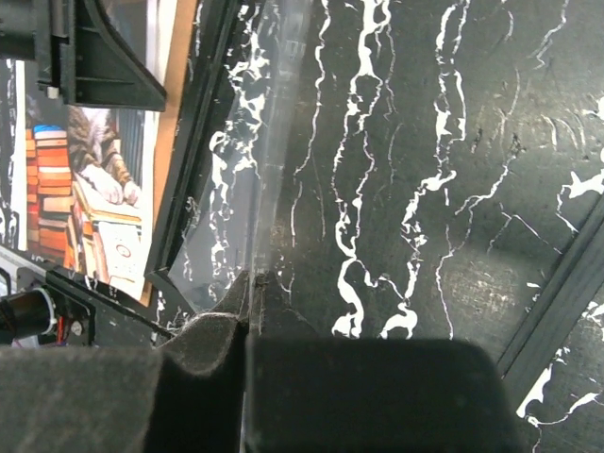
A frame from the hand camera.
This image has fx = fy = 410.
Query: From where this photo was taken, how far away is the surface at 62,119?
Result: Roughly 19.7 inches from the viewpoint.
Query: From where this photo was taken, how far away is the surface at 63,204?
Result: Roughly 20.3 inches from the viewpoint.
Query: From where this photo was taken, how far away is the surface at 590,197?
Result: Roughly 9.4 inches from the viewpoint.
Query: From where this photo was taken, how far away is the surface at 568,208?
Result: Roughly 9.6 inches from the viewpoint.
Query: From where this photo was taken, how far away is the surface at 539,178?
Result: Roughly 9.8 inches from the viewpoint.
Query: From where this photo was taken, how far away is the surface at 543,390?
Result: Roughly 10.1 inches from the viewpoint.
